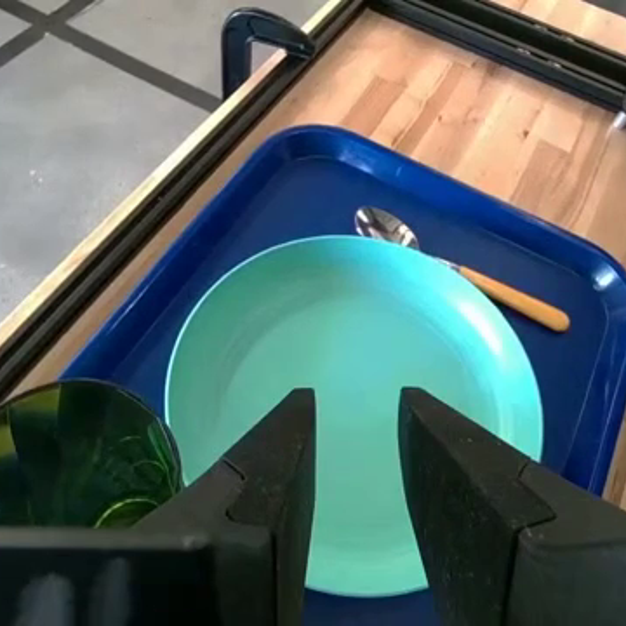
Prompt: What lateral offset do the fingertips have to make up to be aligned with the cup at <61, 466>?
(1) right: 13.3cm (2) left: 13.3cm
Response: (2) left: 13.3cm

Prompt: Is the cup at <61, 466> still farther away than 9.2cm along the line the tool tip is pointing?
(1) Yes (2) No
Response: (1) Yes

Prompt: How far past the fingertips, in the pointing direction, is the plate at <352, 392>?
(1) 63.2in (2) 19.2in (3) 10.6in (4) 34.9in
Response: (3) 10.6in

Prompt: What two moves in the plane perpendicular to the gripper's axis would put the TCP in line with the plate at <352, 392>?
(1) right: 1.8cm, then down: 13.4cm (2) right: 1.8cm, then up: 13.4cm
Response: (1) right: 1.8cm, then down: 13.4cm

